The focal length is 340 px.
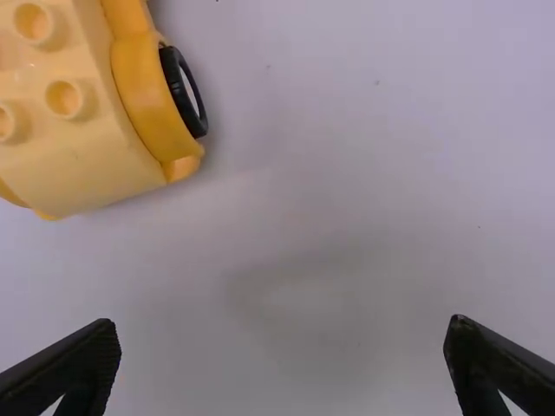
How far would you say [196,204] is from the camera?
11.9cm

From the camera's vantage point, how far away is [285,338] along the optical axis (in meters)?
0.13

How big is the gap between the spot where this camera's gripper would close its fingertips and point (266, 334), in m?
0.04

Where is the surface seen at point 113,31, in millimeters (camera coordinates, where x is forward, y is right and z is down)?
(87, -43, -47)

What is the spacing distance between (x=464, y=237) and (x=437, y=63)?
0.06 meters

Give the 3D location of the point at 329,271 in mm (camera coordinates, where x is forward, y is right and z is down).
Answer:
(124, 18, 22)

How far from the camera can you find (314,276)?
0.12m

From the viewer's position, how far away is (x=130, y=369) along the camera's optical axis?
12.9cm

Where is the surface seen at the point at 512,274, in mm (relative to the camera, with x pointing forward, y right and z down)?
(125, 87, 23)

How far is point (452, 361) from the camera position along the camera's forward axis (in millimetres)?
91

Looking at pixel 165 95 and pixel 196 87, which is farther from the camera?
pixel 196 87

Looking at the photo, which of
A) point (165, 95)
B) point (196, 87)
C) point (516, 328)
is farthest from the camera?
point (516, 328)

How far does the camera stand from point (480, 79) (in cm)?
11.4

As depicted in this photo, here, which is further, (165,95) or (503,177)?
(503,177)

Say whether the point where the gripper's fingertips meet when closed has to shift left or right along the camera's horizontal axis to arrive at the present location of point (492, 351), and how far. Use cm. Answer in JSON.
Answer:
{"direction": "right", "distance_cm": 4.6}

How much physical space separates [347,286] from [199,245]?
0.06 m

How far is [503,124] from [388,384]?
105mm

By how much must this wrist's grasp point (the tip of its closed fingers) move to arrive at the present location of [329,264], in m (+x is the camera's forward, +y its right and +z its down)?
(0.028, 0.018, -0.016)

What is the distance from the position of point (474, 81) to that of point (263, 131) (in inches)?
2.89

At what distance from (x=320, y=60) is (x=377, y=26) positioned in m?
0.02

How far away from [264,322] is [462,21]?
124 millimetres

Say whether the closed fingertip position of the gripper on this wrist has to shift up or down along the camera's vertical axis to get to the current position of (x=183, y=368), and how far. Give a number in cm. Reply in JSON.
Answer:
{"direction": "down", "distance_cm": 2.5}

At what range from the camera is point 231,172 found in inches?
4.62

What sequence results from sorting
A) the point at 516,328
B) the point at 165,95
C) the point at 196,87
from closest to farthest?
the point at 165,95
the point at 196,87
the point at 516,328

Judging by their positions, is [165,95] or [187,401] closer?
[165,95]

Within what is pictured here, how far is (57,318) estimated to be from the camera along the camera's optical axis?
0.12 metres

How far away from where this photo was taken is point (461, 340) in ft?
0.28
